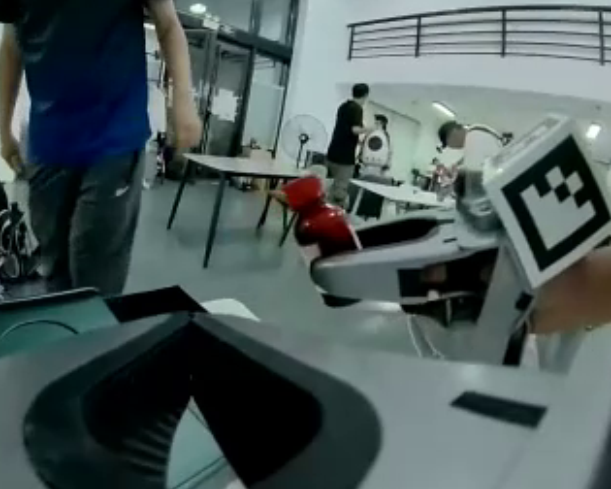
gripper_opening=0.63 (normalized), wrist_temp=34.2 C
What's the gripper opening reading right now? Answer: 0.63 (normalized)
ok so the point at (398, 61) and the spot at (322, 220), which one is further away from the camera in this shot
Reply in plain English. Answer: The point at (398, 61) is further.
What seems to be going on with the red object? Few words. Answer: a gripper-like device holding it up
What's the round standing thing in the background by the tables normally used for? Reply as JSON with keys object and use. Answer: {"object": "standing fan", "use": "blowing air to cool a room"}
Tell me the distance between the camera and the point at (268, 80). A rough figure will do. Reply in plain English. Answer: It's 17 feet away.
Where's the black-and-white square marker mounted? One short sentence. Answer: It's on the face of a white block attached to the gripper-like device on the right.
